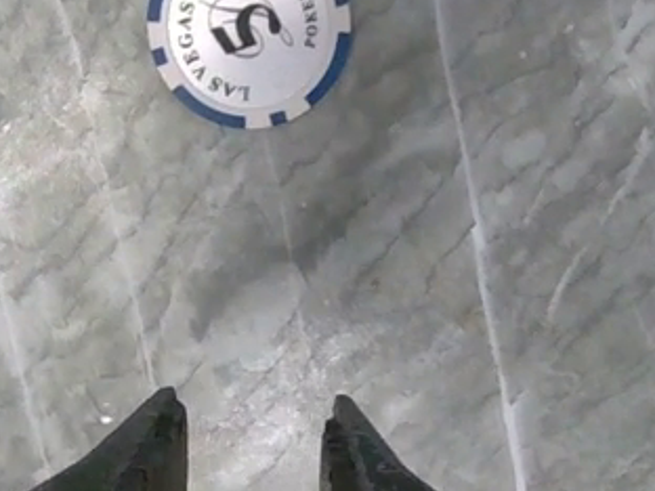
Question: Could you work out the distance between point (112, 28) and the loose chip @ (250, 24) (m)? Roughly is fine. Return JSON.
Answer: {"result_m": 0.03}

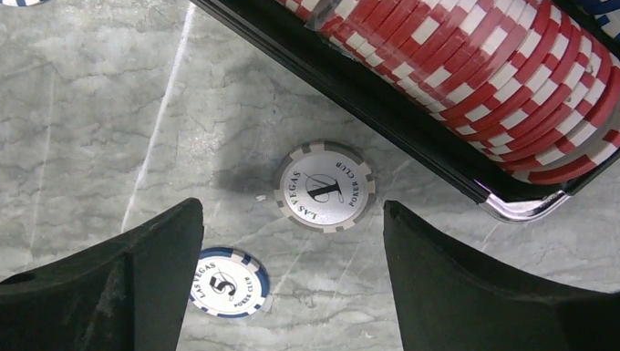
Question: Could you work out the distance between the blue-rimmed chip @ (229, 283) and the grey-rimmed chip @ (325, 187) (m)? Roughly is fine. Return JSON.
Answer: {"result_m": 0.07}

